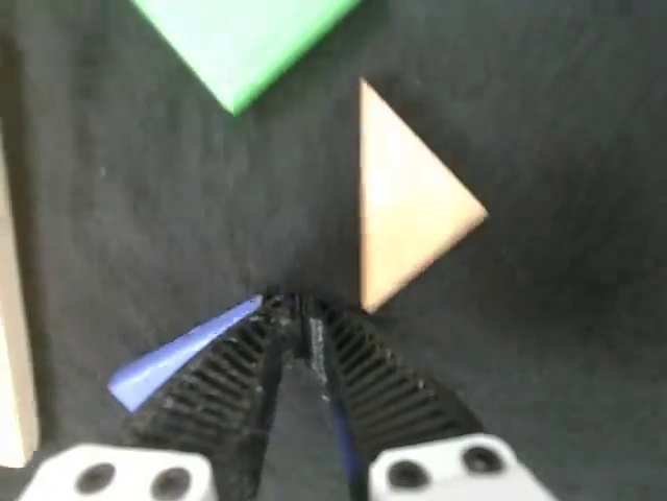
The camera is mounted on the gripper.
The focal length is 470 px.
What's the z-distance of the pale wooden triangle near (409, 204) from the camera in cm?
Approximately 10cm.
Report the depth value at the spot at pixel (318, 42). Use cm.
The depth is 9cm.
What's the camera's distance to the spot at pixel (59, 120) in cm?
Around 10cm.
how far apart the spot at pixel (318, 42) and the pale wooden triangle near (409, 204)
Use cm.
About 4cm, straight-line.
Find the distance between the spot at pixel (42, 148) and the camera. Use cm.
It's 10cm away.
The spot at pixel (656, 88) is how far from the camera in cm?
Depth: 9cm.
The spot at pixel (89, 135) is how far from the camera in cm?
The camera is 10cm from the spot at pixel (89, 135).
